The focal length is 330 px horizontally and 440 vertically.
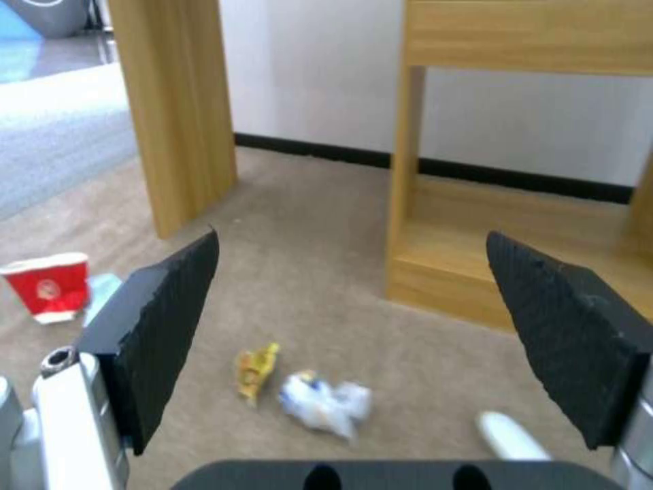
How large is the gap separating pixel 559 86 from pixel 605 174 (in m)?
0.255

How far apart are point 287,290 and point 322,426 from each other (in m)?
0.302

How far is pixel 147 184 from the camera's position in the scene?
0.866 metres

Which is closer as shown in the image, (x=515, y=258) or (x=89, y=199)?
(x=515, y=258)

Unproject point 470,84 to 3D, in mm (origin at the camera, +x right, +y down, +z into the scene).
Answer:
(458, -382, 1052)

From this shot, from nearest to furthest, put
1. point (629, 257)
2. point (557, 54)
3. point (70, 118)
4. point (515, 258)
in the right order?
point (515, 258) → point (557, 54) → point (629, 257) → point (70, 118)

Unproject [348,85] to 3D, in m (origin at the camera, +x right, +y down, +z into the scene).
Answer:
(0.077, -0.430, 1.195)

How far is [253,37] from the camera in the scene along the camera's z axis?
126.0 centimetres

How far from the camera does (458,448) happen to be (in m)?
0.484

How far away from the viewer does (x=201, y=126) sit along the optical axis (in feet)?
3.275

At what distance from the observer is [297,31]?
3.914ft

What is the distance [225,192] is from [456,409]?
884 millimetres

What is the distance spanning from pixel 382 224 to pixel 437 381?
0.446 m

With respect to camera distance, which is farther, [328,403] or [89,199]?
[89,199]

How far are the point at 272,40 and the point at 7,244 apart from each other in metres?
0.958

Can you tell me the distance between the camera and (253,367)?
0.570 metres

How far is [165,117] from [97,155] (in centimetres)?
79.8

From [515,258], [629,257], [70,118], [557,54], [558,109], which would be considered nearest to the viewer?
[515,258]

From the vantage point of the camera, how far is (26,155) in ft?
4.697

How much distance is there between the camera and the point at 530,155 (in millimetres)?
1057

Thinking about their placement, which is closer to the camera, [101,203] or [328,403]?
[328,403]

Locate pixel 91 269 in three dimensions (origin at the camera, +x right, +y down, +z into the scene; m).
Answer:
(-0.598, 0.049, 0.829)

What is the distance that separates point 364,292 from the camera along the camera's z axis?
73.7cm
